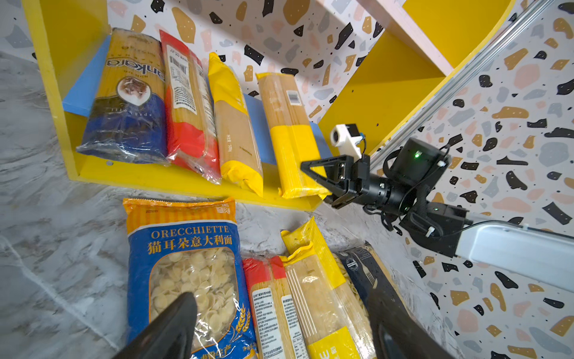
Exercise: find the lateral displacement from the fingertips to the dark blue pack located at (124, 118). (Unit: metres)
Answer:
0.18 metres to the left.
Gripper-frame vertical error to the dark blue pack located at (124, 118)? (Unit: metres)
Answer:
0.05 metres up.
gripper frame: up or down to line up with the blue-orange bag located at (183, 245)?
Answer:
Down.
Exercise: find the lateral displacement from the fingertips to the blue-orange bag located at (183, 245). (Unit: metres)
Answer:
0.15 metres to the left.
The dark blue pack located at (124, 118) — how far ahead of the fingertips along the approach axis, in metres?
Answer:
0.19 metres.
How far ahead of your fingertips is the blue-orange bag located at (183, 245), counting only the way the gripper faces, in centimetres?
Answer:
18 centimetres.
